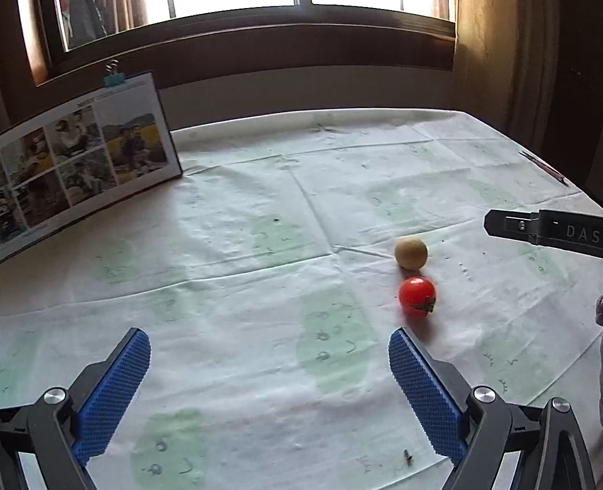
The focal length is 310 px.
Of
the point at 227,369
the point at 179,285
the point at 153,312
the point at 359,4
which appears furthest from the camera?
the point at 359,4

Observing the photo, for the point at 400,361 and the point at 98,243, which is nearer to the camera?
the point at 400,361

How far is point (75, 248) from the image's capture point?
0.853 ft

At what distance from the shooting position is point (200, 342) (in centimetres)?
18.8

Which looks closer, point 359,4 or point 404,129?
point 404,129

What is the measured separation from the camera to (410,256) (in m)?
0.23

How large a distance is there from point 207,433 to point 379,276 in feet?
0.54

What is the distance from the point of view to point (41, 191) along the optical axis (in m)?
0.26

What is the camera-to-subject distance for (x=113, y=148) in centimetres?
30.3

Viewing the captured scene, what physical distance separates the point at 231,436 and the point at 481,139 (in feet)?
1.85

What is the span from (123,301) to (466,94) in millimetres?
1023

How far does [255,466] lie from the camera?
0.13 m

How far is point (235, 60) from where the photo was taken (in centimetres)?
62.8

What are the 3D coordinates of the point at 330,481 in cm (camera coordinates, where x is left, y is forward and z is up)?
(-1.9, 12.4, -12.1)

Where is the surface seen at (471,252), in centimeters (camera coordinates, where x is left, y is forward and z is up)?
(-15.6, 25.0, -0.6)

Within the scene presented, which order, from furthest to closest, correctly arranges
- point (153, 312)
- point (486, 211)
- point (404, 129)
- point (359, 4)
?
point (359, 4)
point (404, 129)
point (486, 211)
point (153, 312)

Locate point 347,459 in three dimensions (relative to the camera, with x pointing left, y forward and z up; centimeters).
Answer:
(-2.7, 13.4, -11.2)

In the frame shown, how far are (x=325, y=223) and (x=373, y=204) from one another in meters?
0.06

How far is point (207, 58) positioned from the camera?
604 mm

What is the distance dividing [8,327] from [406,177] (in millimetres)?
454

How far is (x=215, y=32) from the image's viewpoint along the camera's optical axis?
0.57 metres

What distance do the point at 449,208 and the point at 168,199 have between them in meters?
0.31

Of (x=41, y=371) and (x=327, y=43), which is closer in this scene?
(x=41, y=371)
